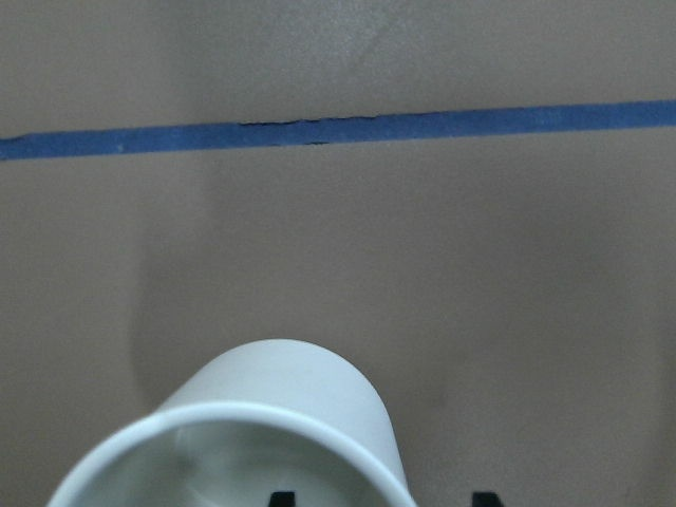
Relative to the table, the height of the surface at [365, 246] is 0.0 centimetres.
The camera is 19.3 centimetres above the table.
